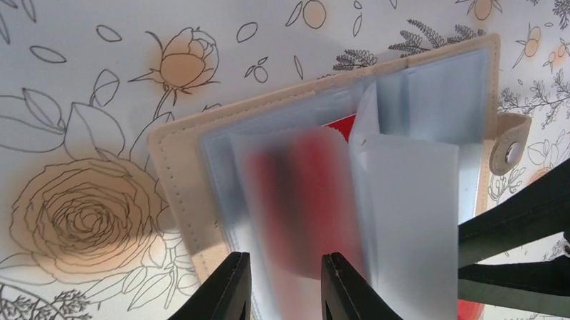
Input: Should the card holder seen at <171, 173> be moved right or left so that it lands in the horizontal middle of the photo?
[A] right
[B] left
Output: [A] right
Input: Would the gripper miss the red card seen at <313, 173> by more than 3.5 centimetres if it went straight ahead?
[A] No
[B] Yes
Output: [A] No
